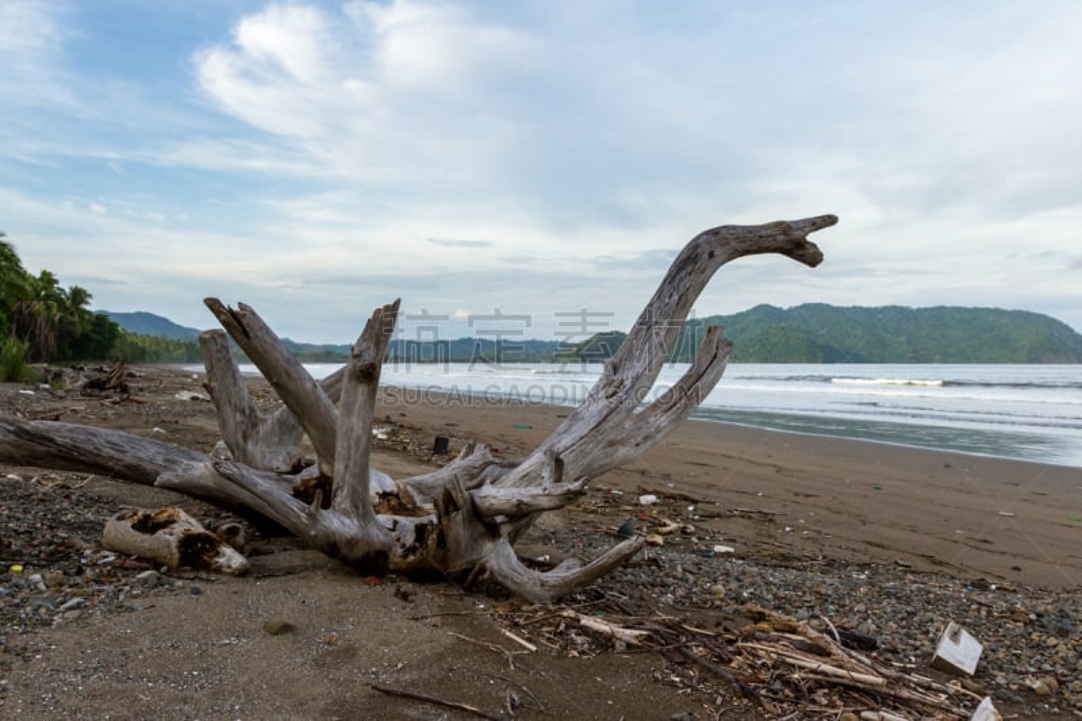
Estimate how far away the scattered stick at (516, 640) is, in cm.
295.3
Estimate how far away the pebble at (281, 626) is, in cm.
292.8
